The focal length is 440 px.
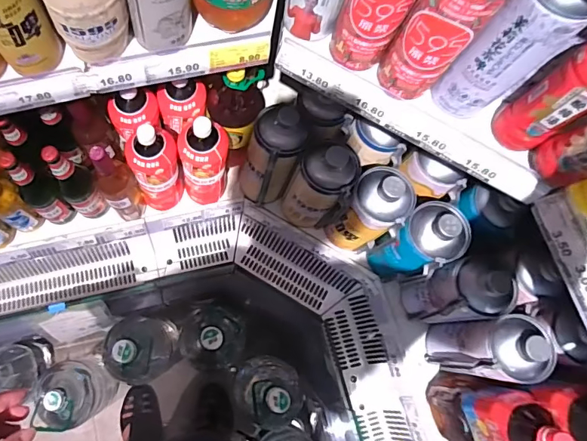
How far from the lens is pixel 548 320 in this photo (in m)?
0.822

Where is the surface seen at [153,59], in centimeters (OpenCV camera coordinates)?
(-20.3, -23.2, 60.3)

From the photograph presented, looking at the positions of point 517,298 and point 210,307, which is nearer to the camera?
point 517,298

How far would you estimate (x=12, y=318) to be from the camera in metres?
0.958

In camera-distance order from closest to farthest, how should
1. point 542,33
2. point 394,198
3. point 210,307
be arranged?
point 542,33 → point 394,198 → point 210,307

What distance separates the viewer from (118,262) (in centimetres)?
98.4

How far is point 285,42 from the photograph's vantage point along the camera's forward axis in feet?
2.167

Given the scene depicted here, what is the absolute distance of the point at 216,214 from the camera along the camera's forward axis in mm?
986

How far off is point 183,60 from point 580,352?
0.761m

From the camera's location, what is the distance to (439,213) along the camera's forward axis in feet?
2.643

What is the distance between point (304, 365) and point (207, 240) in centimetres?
37.8

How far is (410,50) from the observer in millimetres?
573

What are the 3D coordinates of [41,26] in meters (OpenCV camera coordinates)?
(-0.316, -0.244, 0.498)

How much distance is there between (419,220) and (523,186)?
17.3 cm

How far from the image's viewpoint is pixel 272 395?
3.140 feet

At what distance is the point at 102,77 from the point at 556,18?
0.535 metres

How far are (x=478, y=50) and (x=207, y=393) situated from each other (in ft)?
3.487

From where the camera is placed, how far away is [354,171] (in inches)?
32.26

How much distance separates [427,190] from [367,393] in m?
0.467

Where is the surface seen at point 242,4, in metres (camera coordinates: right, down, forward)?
(-0.069, -0.281, 0.563)

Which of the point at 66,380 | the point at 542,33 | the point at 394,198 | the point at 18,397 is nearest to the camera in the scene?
the point at 18,397

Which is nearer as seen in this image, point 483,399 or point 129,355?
point 483,399

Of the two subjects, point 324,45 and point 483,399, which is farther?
point 483,399
